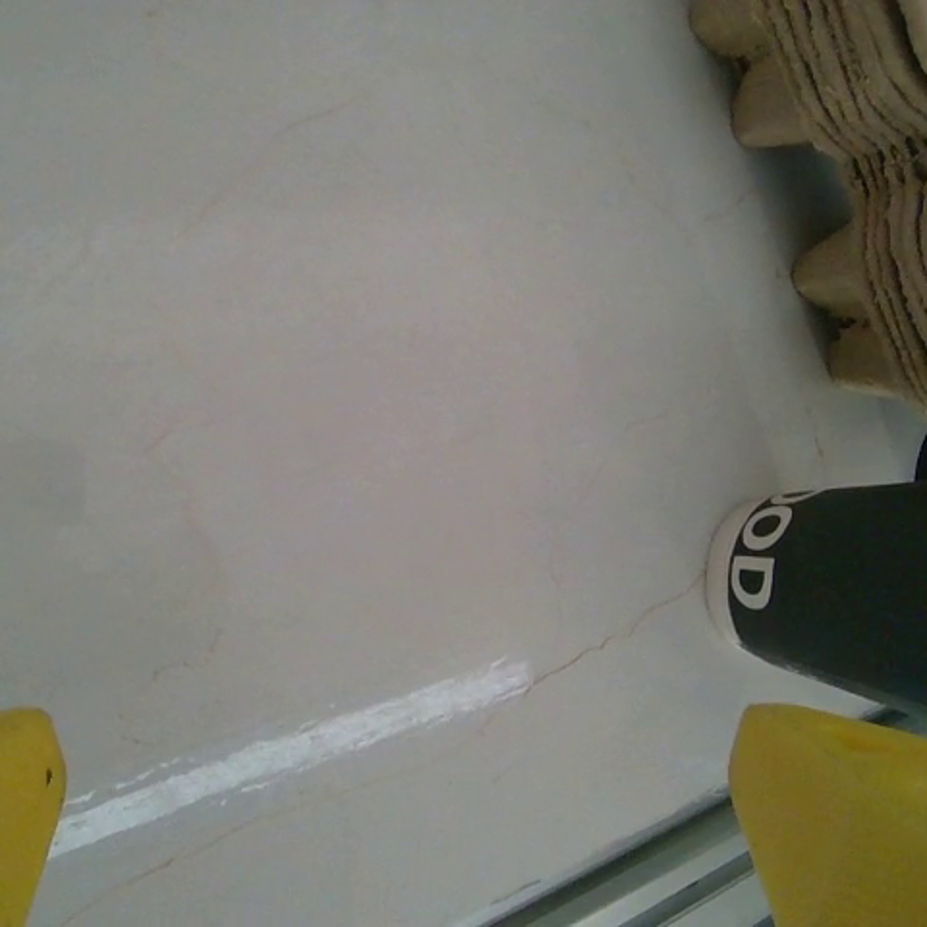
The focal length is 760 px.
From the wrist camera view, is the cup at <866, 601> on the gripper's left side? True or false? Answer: false
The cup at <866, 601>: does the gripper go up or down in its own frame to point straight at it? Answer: down
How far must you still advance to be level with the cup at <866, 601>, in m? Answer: 0.119 m
